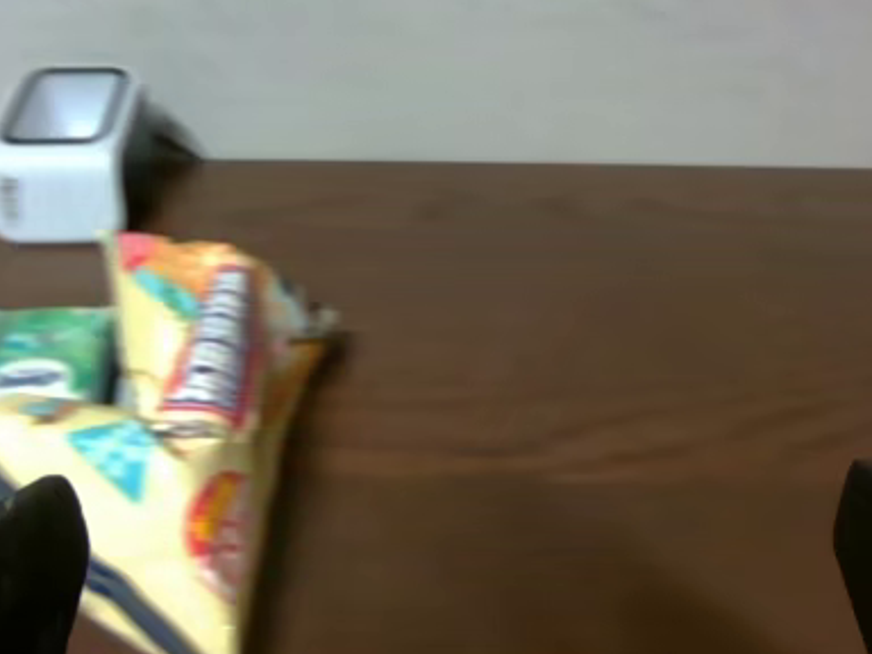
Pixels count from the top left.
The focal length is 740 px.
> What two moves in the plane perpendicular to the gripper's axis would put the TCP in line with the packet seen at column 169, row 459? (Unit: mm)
87 to the left, 76 down
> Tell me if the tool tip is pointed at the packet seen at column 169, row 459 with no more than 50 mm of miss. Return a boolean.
false
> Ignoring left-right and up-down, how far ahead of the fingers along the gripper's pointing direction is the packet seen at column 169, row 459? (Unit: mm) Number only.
110
